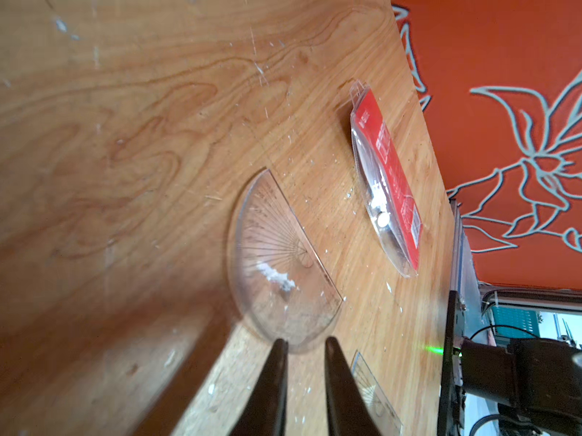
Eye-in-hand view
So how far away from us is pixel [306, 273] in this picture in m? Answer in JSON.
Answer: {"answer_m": 0.144}
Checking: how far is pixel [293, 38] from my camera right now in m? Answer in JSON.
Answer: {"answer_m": 0.156}
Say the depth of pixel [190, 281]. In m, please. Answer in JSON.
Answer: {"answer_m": 0.096}
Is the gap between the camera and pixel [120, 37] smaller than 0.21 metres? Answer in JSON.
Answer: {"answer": true}
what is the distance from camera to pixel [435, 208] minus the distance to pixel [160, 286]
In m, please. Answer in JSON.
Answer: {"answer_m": 0.285}
